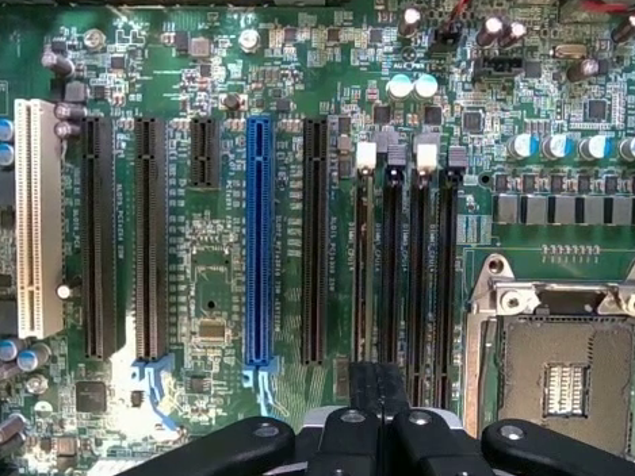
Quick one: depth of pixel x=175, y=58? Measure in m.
~0.200 m.
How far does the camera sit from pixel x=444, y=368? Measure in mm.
~201 mm.
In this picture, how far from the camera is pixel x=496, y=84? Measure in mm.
~195 mm.
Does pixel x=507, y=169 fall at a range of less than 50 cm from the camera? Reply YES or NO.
YES.
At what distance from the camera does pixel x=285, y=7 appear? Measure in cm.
~19.7 cm.
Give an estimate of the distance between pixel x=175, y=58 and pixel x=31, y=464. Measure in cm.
~17.0 cm.
